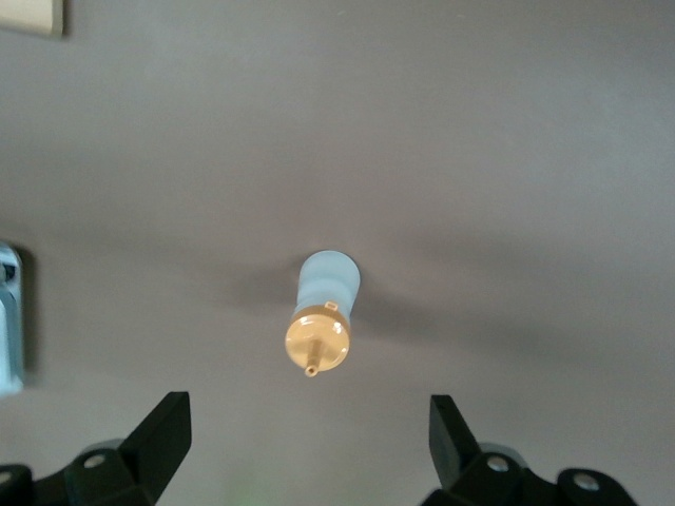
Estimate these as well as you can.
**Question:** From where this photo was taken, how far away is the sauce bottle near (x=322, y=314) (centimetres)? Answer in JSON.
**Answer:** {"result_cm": 34.5}

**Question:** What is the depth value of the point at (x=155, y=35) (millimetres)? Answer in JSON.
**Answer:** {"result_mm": 419}

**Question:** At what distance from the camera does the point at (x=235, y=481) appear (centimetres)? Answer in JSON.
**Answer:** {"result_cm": 58.6}

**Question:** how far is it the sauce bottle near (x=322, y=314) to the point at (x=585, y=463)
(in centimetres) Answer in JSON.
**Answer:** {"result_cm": 46.7}

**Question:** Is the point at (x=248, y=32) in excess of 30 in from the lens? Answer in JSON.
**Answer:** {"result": false}

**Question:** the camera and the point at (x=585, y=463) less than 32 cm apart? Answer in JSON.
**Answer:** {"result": false}

